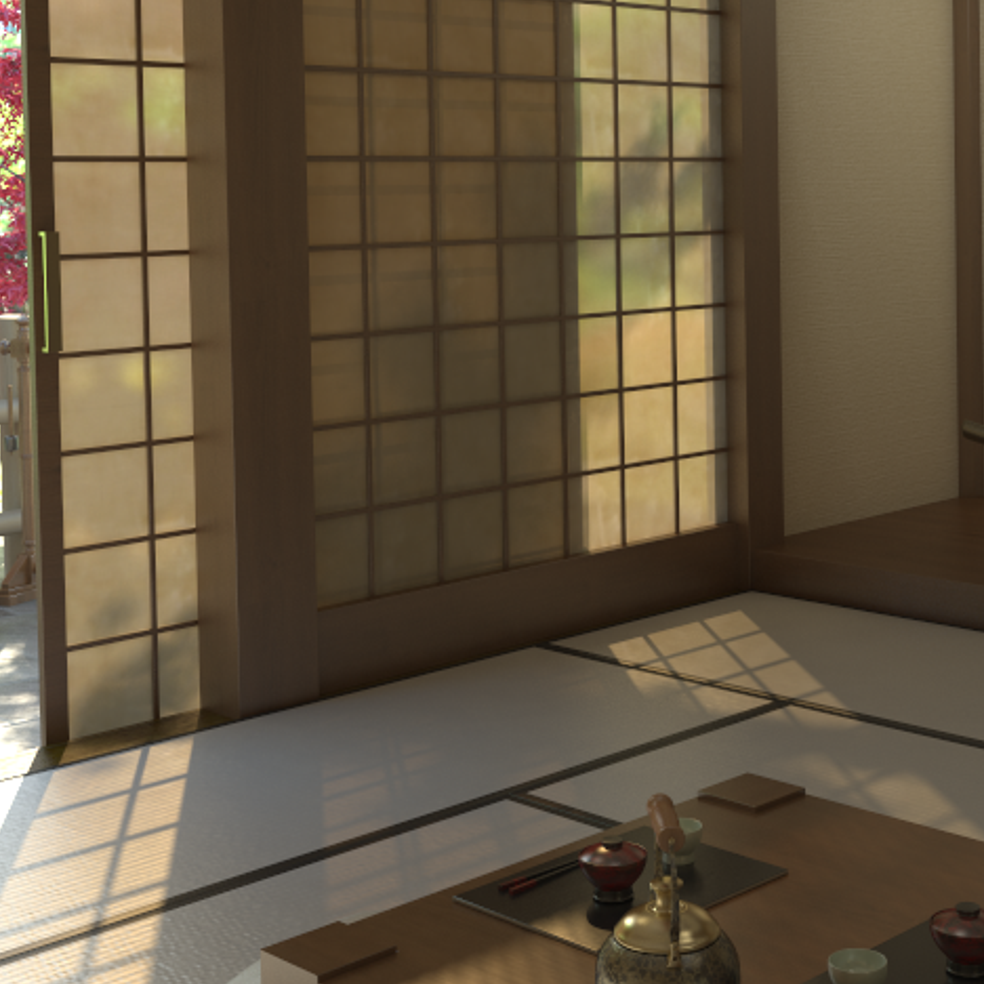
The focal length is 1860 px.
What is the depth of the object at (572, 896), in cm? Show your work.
Opposite edges: (458, 900), (784, 871)
True size ≈ 48.0 cm
Apparent size = √((784 − 458)² + (900 − 871)²) = 327 px
Distance from the camera = focal length × true size ÷ apparent size = 1860 × 48.0 ÷ 327 = 273.0 cm
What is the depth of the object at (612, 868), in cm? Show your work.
Opposite edges: (577, 862), (647, 862)
True size ≈ 10.0 cm
Apparent size = 647 − 577 = 70 px
Distance from the camera = focal length × true size ÷ apparent size = 1860 × 10.0 ÷ 70 = 265.7 cm
